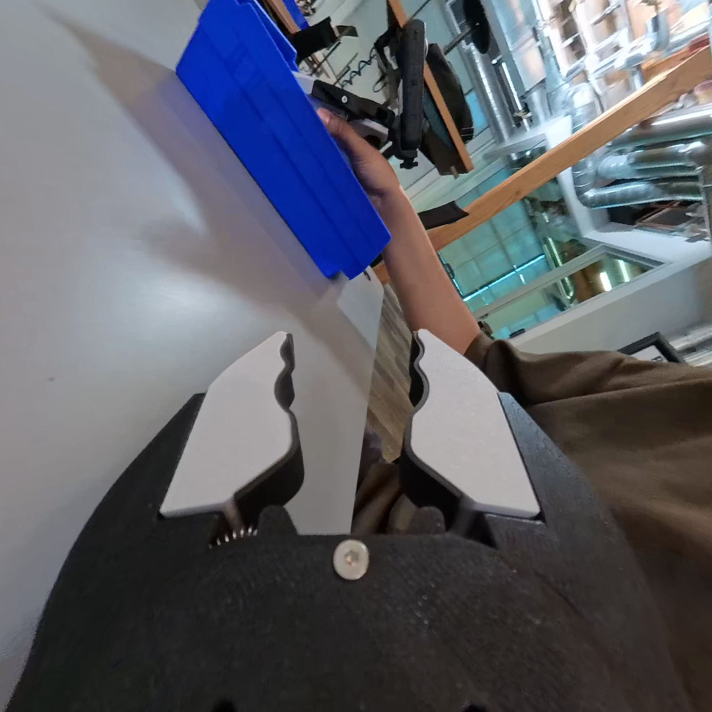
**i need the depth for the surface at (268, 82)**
From the lens, the surface at (268, 82) is about 30.0 centimeters away.

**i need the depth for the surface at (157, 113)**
From the lens, the surface at (157, 113) is about 25.3 centimeters away.

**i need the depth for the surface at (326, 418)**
From the lens, the surface at (326, 418) is about 25.1 centimeters away.

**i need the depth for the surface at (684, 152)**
From the lens, the surface at (684, 152) is about 196.9 centimeters away.

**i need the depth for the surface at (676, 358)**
From the lens, the surface at (676, 358) is about 72.0 centimeters away.

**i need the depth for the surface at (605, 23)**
From the lens, the surface at (605, 23) is about 311.4 centimeters away.

